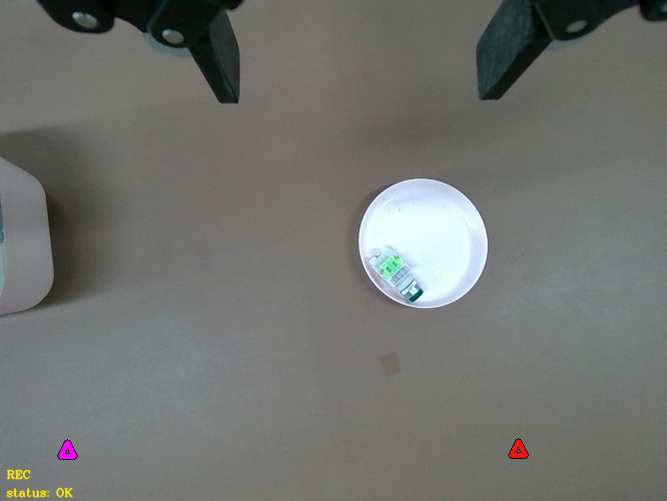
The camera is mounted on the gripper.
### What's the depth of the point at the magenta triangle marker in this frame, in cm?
53.0

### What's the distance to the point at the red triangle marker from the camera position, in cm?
56.1

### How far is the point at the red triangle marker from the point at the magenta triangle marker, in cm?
61.3

